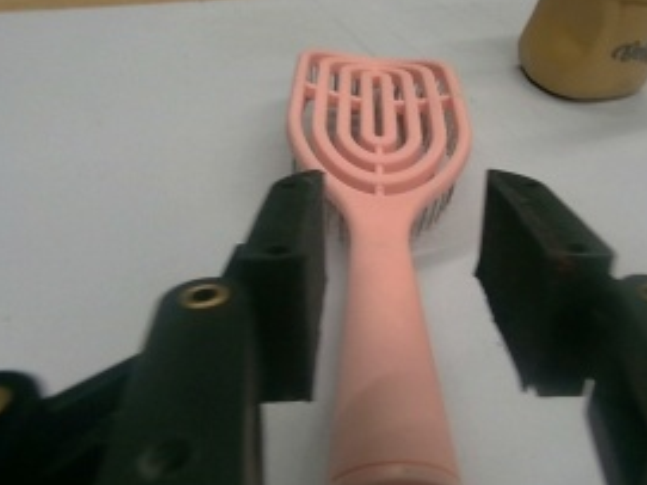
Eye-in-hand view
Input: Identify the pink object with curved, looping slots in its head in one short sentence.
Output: It is a pink vented hairbrush.
Input: Which of point (149,254) and point (473,137) is the camera farther from? Reply in plain English.
Output: Of point (149,254) and point (473,137), the one sitting further away is point (473,137).
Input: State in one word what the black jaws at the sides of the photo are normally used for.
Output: Gripping
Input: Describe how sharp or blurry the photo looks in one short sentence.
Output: The photo is somewhat soft and grainy, with the nearby gripper fingers blurred.
Input: Next: depth of point (461,80) minus depth of the handle at (385,357). Report lengths in cm. Reply in plain English.
Output: From the viewpoint, point (461,80) is farther than the handle at (385,357) by approximately 18.5cm.
